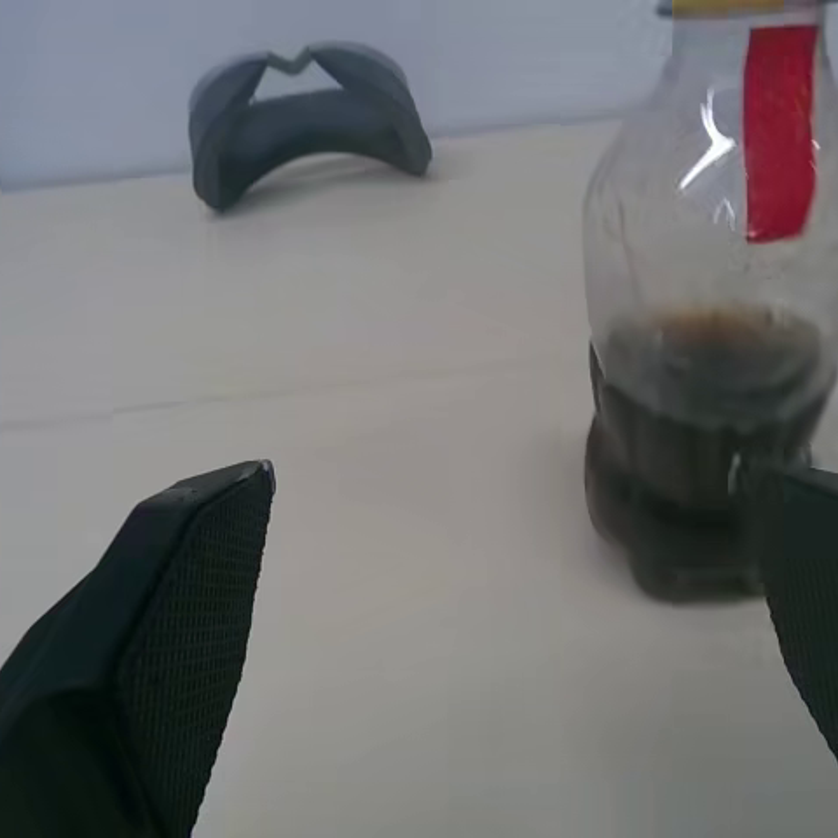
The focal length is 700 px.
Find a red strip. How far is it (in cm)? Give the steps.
Pixel: (784, 51)
Edges: (745, 133), (813, 135)
Size in pixels = sqrt((813 - 745)^2 + (135 - 133)^2) = 68 px
Real size: about 1.3 cm
Depth = focal length * real size / size in pixels = 700 * 1.3 / 68 = 13.4 cm
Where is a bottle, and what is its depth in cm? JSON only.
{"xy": [734, 205], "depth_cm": 14.1}
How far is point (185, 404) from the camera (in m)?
0.309
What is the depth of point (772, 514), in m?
0.092
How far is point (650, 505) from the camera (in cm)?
19.1
